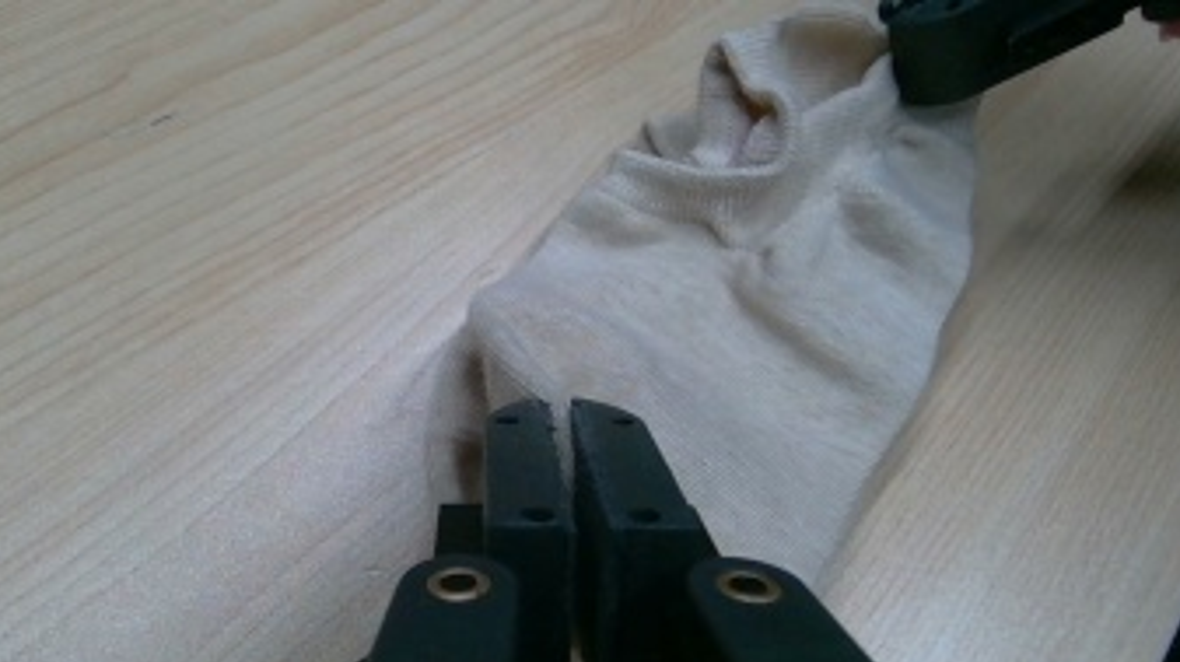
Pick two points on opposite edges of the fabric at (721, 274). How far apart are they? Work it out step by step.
Physical span ≈ 8.9 cm
Edges: (569, 210), (934, 364)
Span in the image = √((934 - 569)² + (364 - 210)²) = 396 px
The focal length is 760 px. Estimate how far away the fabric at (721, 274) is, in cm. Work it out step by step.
Depth = focal length · physical span / span in the image = 760 · 8.9 / 396 = 17.1 cm
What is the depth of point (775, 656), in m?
0.062
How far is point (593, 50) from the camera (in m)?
0.225
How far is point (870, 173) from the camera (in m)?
0.176
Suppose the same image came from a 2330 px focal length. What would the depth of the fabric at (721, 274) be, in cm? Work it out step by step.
Depth = focal length · physical span / span in the image = 2330 · 8.9 / 396 = 52.4 cm
